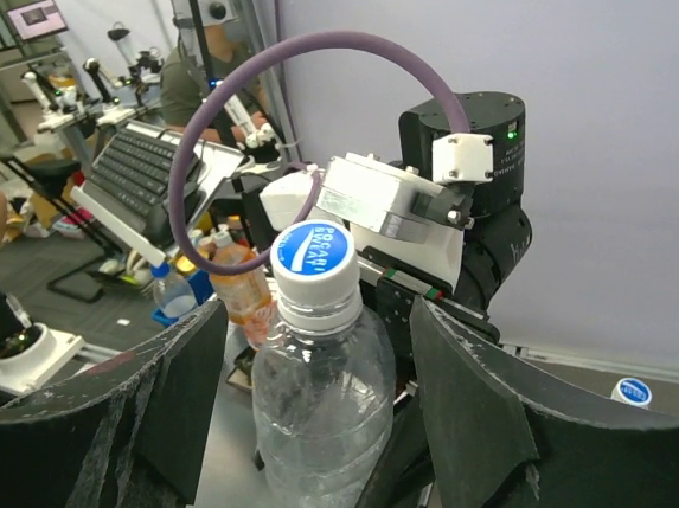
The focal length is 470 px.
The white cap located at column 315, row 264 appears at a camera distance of 153 millimeters.
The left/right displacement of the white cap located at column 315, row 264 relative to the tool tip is 1 millimeter to the left.
